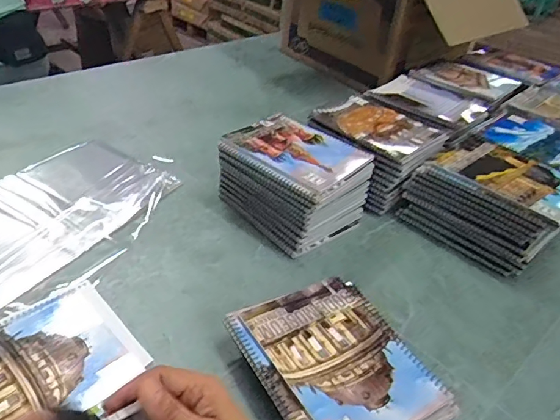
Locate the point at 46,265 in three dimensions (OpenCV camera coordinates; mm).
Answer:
(-333, 80, 644)

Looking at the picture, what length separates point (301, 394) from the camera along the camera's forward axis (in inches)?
18.71

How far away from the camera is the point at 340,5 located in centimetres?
125.3

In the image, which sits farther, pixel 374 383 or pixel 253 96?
pixel 253 96

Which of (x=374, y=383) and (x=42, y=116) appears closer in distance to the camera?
(x=374, y=383)

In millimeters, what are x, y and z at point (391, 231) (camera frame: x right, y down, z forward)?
(189, 36, 810)

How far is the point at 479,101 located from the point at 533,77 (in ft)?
0.89

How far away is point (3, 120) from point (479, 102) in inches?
39.46

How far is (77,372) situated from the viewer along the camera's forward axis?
44.5 centimetres

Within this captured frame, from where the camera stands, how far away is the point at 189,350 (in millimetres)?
559

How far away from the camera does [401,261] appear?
74.8 centimetres

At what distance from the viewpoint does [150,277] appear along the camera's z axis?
64.4 cm

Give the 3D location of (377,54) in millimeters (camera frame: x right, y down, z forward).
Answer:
(255, -408, 1240)

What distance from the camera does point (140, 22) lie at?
8.186 ft

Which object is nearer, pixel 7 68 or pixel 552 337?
pixel 552 337

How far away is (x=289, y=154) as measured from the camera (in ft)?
2.39

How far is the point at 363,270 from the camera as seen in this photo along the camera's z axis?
70.5 cm

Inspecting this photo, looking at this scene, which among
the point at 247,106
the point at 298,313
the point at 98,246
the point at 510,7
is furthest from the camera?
the point at 510,7

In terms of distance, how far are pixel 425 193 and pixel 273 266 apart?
28.2 cm

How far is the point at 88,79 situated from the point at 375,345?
103.9 centimetres

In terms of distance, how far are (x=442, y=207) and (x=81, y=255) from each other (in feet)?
1.85

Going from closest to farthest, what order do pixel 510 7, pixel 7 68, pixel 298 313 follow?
1. pixel 298 313
2. pixel 7 68
3. pixel 510 7

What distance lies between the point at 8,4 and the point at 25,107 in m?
0.80
